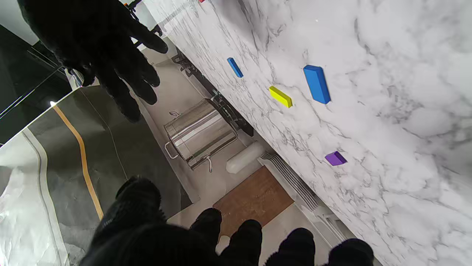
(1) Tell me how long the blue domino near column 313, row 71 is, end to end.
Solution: 0.044 metres
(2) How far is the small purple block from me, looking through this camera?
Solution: 0.304 metres
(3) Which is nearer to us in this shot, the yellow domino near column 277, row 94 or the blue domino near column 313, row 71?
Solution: The blue domino
